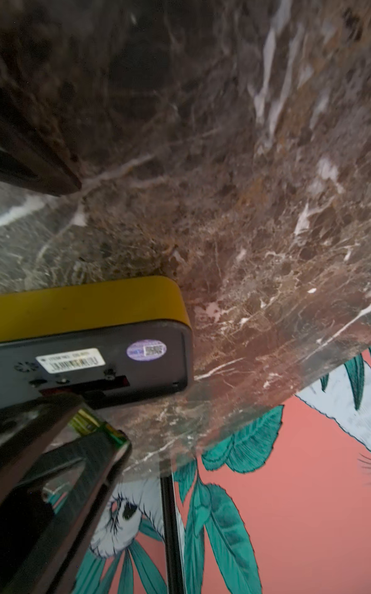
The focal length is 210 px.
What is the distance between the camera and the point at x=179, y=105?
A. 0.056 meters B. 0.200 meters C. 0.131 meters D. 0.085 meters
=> D. 0.085 meters
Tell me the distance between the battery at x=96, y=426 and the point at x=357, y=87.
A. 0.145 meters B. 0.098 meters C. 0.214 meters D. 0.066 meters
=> C. 0.214 meters
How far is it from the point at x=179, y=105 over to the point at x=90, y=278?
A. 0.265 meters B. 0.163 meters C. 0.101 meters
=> C. 0.101 meters
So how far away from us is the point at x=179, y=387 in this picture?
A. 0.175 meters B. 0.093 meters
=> A. 0.175 meters
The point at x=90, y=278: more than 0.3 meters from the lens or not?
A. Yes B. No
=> B. No
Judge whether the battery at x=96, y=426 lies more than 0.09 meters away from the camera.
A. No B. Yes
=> B. Yes
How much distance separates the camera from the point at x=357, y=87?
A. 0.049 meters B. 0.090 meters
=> B. 0.090 meters
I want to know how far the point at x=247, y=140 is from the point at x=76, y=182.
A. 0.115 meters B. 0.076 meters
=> B. 0.076 meters
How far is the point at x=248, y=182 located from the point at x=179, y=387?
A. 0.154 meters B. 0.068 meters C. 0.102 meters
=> A. 0.154 meters
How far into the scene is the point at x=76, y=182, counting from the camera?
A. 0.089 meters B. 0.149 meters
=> A. 0.089 meters
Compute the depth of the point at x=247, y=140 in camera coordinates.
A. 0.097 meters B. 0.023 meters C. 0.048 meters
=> A. 0.097 meters
